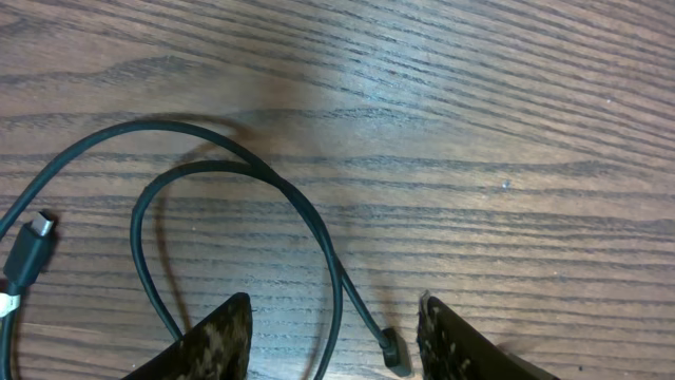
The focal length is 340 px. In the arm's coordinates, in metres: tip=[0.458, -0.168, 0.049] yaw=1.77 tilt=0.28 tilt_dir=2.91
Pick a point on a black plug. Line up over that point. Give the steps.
Black plug: pixel (36, 238)
Spot straight below the gripper: (321, 244)
Offset right in the image ≈ -0.109 m
Offset up in the image ≈ 0.008 m
Image right, in the arm's axes = (cos(yaw), sin(yaw)) = (cos(1.77), sin(1.77)) = (-0.198, 0.980)
Image up, in the arm's axes = (-sin(yaw), cos(yaw)) = (-0.980, -0.198)
Move = offset right · image right + offset up · image up = -0.109 · (-0.198, 0.980) + 0.008 · (-0.980, -0.198) = (0.014, -0.108) m
Target = tip + move = (0.458, -0.168) + (0.014, -0.108) = (0.472, -0.276) m
Length of the move = √(0.014² + (-0.108)²) = 0.109 m
Lined up before moving (within 0.02 m)? 0.109 ≥ 0.02, so no
